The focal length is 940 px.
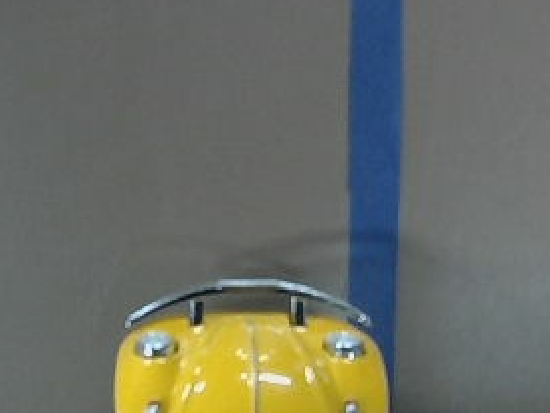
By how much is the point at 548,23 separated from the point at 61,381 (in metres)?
0.12

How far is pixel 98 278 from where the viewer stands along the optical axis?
0.623ft

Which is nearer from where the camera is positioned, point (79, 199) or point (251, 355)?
point (251, 355)

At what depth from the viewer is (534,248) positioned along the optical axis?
0.646 ft

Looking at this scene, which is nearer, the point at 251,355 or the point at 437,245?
the point at 251,355

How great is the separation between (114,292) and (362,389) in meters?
0.06

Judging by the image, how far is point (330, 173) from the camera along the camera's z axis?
193 mm

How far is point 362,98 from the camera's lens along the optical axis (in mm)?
193

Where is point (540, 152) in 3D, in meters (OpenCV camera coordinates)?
(0.053, -0.010, 0.196)

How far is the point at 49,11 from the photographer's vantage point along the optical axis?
0.615 feet

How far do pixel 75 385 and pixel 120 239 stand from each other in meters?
0.03

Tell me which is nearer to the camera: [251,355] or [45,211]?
[251,355]

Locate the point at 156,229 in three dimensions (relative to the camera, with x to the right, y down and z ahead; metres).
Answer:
(-0.024, 0.005, 0.191)

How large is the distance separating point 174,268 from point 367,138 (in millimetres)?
47

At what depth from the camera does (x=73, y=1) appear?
188mm

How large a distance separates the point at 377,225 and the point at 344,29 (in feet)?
0.13

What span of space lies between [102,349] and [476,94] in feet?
0.30

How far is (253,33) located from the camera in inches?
7.52

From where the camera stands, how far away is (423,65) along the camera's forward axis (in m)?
0.19

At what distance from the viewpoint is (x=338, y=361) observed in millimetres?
157

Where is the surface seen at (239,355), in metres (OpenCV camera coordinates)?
(-0.006, 0.024, 0.151)
